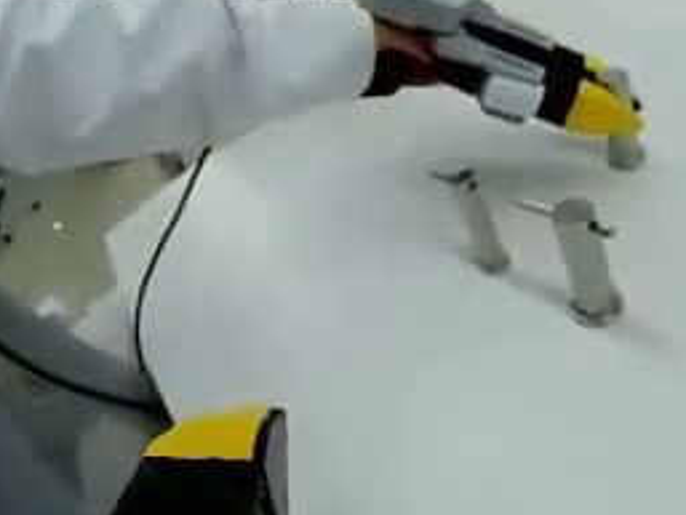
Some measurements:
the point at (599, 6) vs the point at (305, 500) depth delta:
29 cm.
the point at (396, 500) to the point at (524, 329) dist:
11 cm.
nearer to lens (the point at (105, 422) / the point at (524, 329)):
The point at (524, 329).
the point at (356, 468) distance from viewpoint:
26 cm.
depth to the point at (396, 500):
24 cm.
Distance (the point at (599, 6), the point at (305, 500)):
58 cm.
